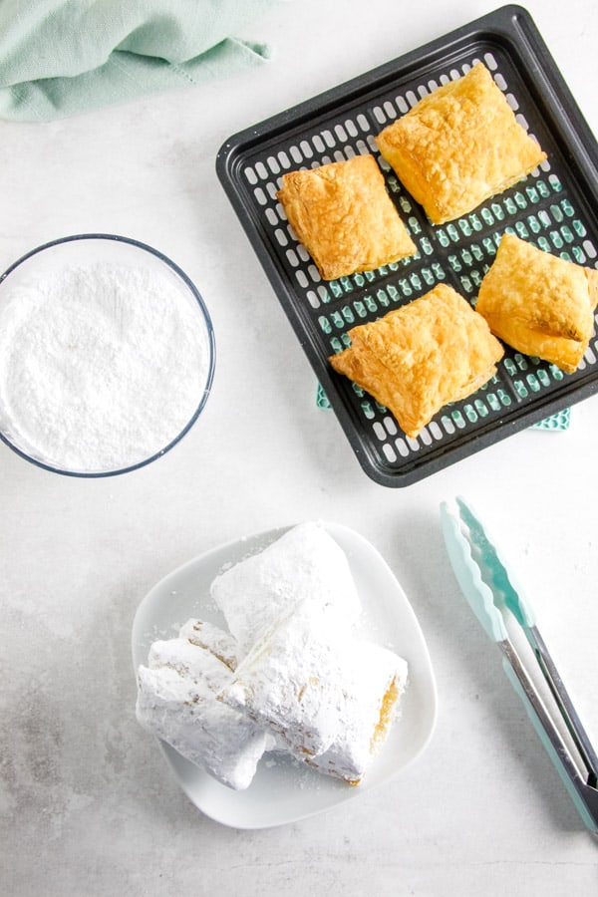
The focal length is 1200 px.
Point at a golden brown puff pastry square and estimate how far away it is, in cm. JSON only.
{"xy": [459, 147], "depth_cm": 87.8}
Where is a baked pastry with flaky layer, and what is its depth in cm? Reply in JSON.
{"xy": [320, 692], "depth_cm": 80.8}
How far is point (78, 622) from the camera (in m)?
0.94
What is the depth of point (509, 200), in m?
0.92
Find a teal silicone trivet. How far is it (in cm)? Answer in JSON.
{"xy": [541, 425], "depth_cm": 93.6}
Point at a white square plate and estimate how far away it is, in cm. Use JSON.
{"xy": [279, 770], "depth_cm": 89.4}
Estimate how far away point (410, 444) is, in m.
0.91
